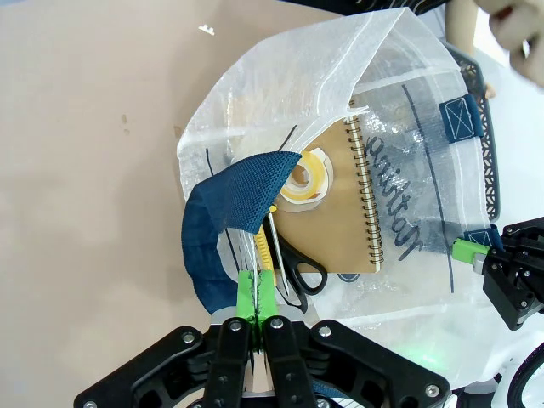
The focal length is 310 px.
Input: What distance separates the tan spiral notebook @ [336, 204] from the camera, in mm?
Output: Around 236 millimetres.
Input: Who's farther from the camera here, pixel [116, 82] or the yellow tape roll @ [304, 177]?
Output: Pixel [116, 82].
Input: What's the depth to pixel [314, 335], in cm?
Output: Around 10.2 centimetres.
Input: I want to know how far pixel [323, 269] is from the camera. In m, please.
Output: Around 0.263 metres.
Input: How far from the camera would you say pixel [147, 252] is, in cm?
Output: Around 30.0 centimetres.
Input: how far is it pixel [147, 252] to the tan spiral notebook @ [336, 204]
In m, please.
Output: Around 0.198 metres.
